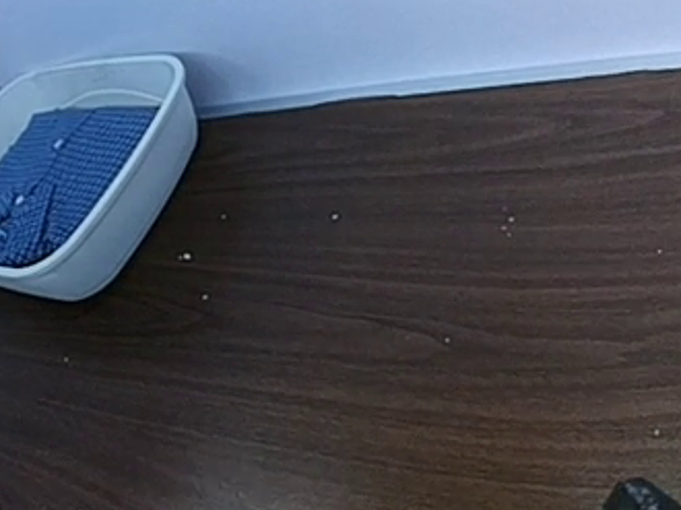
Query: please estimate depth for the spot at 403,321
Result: Somewhere near 47.3 centimeters.
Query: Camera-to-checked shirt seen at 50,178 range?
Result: It's 66.6 centimeters away.
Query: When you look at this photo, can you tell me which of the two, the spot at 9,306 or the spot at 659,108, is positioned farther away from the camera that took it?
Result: That would be the spot at 9,306.
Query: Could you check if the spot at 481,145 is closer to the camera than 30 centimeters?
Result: No
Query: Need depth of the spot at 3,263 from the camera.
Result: 57.8 centimeters, roughly.
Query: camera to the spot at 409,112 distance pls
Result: 59.4 centimeters.
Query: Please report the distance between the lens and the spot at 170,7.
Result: That's 63.8 centimeters.
